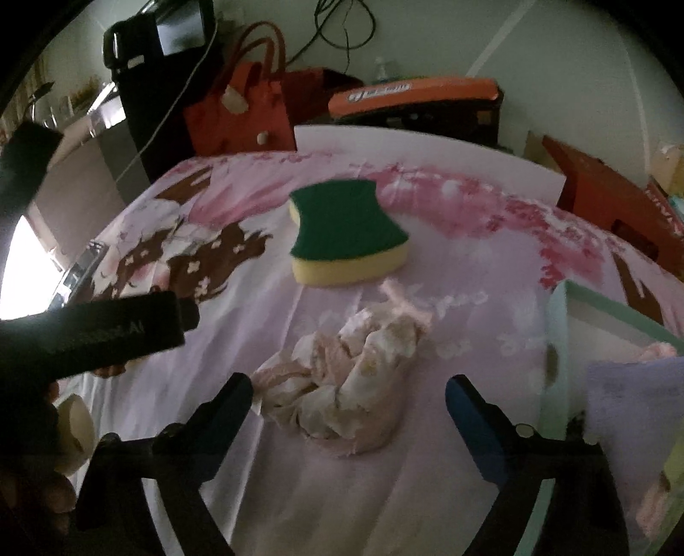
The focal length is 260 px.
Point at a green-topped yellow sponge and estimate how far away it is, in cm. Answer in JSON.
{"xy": [349, 233], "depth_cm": 16.4}
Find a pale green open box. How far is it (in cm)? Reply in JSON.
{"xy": [555, 342], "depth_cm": 11.9}
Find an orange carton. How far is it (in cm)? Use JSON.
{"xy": [414, 96], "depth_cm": 24.9}
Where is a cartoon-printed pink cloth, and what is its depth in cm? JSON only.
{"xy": [299, 470], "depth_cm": 10.4}
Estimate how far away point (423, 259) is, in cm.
18.6
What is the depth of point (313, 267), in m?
0.158
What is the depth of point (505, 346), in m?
0.138
